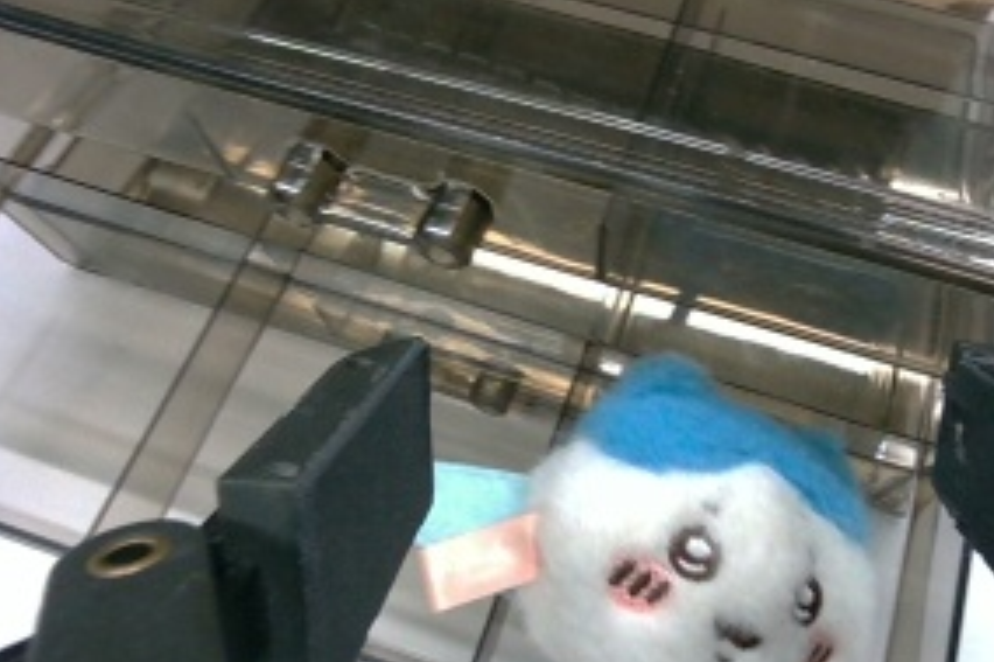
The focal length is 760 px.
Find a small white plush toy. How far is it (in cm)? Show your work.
Pixel: (698, 593)
Opposite edges: (534, 470), (864, 647)
Apparent span = sqrt((864 - 534)**2 + (647 - 470)**2) = 374 px
Actual span ~ 5.6 cm
Depth = focal length * actual span / apparent span = 760 * 5.6 / 374 = 11.4 cm
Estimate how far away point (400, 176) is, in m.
0.120
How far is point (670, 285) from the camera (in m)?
0.131
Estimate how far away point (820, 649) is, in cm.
11.8
